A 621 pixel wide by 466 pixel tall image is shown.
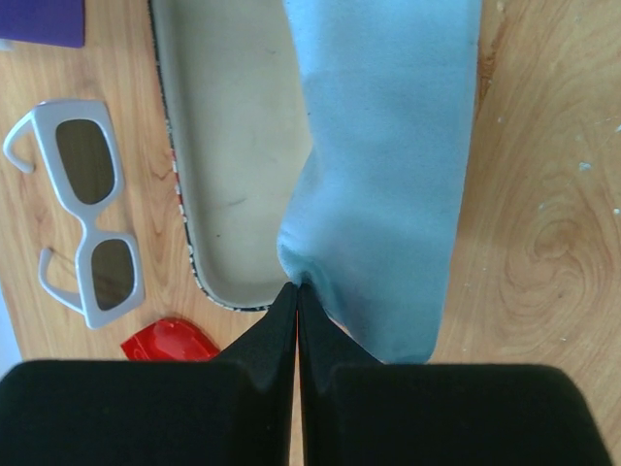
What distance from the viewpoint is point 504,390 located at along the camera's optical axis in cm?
3.2

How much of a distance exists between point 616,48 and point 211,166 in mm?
133

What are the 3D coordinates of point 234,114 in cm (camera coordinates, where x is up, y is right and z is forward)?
(4.6, -3.0, 16.2)

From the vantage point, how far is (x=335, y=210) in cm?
13.4

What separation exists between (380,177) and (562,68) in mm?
59

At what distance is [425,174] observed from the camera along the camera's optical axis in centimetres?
12.6

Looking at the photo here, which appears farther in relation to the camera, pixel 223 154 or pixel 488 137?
pixel 223 154

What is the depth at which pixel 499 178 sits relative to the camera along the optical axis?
141 mm

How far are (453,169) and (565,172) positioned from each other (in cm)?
3.6

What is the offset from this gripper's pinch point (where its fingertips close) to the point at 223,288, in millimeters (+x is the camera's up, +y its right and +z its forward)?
(-3, -31, 25)

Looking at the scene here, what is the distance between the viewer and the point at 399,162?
0.127 meters

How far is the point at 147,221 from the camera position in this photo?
271 millimetres

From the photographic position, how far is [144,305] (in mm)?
310

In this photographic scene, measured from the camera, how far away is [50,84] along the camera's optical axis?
0.284m

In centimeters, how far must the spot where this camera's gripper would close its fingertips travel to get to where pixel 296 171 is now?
5.4

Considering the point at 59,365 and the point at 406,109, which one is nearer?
the point at 59,365

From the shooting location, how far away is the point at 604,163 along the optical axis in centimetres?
12.3

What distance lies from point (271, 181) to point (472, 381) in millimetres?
151

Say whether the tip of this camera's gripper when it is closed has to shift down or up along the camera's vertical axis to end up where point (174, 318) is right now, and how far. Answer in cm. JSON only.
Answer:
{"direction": "down", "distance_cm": 3.9}

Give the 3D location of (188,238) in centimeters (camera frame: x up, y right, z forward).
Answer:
(-0.2, -4.7, 16.1)

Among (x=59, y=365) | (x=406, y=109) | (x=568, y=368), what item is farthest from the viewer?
(x=568, y=368)

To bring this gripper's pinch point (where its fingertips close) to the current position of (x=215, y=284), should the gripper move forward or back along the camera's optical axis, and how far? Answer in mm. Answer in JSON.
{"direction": "forward", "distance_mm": 23}

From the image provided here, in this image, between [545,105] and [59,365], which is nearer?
[59,365]

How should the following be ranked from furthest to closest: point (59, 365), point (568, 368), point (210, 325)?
point (210, 325) > point (568, 368) > point (59, 365)

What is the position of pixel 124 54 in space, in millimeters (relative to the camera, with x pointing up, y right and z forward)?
(99, -104, 230)

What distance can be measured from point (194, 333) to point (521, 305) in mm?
198

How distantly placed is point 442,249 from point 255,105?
9.0 centimetres
